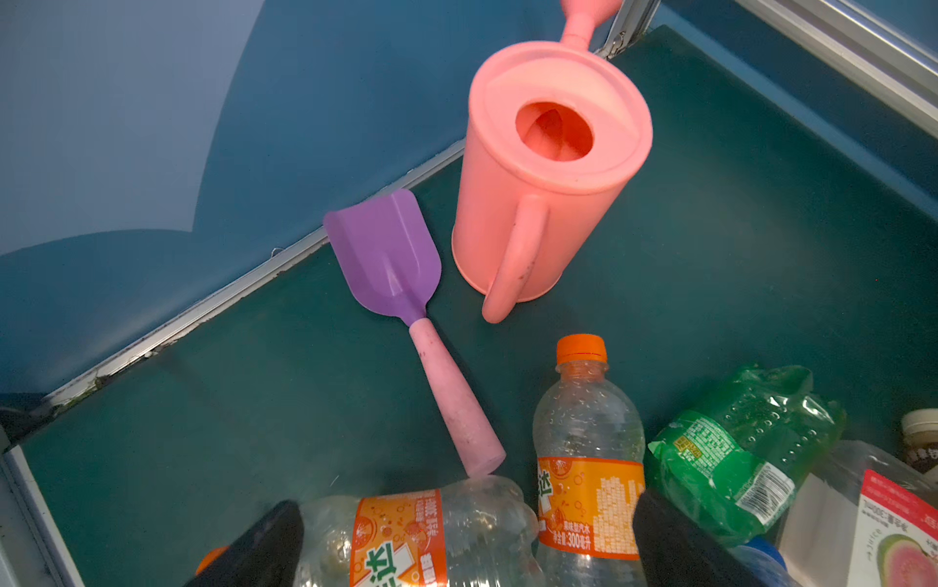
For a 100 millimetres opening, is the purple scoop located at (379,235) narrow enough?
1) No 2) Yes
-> 2)
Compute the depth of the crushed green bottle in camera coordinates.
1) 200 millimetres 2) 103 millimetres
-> 1)
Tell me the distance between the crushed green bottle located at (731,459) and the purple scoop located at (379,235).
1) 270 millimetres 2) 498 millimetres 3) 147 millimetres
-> 1)
